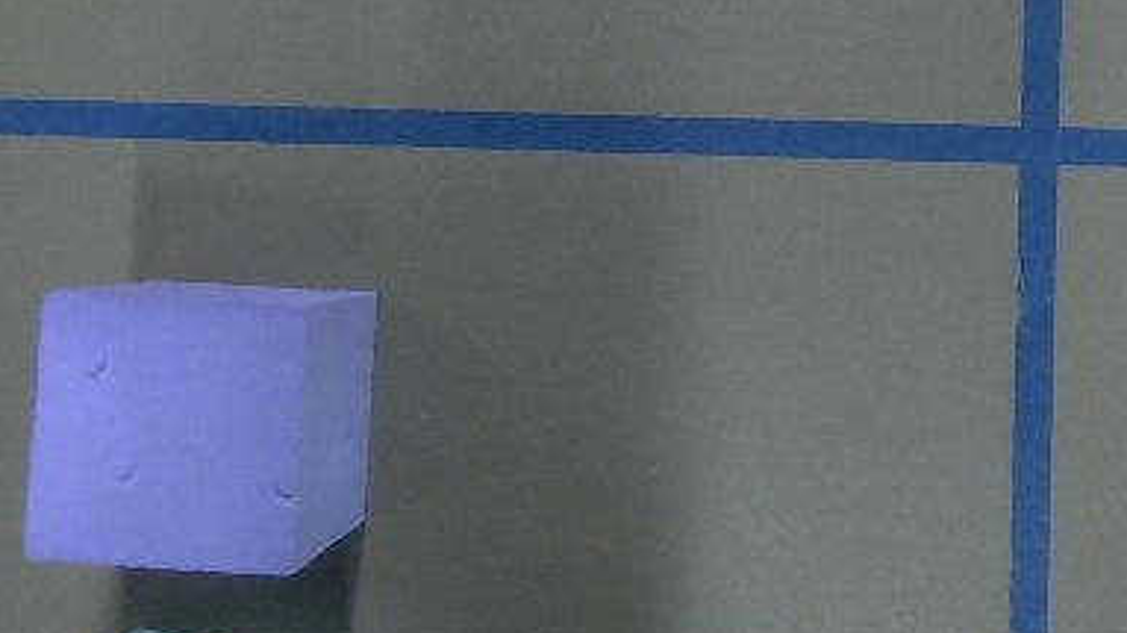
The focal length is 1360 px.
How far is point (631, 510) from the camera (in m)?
0.355
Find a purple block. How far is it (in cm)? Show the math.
Pixel: (204, 407)
Edges: (38, 418), (367, 436)
Size in the image = √((367 − 38)² + (436 − 418)²) = 329 px
Actual size ≈ 7.7 cm
Depth = focal length × actual size ÷ size in the image = 1360 × 7.7 ÷ 329 = 31.8 cm
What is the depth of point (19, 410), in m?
0.365
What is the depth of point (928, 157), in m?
0.357
